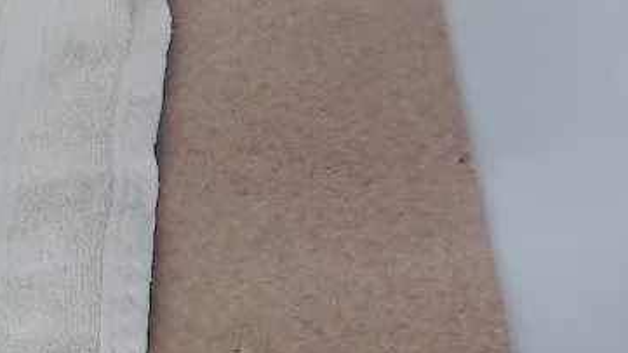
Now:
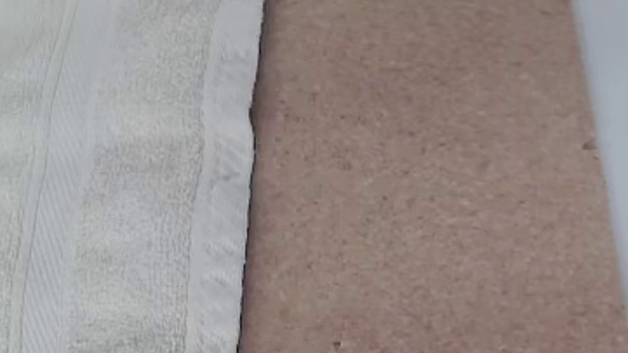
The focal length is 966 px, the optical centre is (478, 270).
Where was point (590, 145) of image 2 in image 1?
[465, 159]
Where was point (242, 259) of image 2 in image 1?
[149, 278]
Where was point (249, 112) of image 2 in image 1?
[154, 147]
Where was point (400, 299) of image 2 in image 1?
[293, 307]
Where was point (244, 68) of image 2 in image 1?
[150, 110]
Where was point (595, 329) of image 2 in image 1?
[475, 323]
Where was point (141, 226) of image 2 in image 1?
[59, 254]
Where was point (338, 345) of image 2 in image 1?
[237, 351]
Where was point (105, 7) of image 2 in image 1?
[26, 64]
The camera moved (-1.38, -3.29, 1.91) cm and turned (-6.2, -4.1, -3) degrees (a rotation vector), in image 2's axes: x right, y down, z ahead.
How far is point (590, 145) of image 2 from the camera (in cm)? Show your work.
Same point in image 1: (465, 159)
Lens distortion: small
Corrected for the turn = (465, 159) rotated by (6.2, 4.1, 3) degrees = (543, 52)
Disparity in y = 52 − 145 = -93 px
Pixels from centre = 52 − 270 = -218 px
Depth = (focal length × move down − pixels from centre × move ahead) / disparity = (966 × (-3.29) − (-218) × 1.91) / (-93) = (-3178.14 − (-416.38)) / (-93) = -2761.76 / (-93) = 29.7 cm
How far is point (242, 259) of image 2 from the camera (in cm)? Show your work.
Same point in image 1: (149, 278)
Lens distortion: too large to triangulate
Estimated depth ≈ 29.3 cm
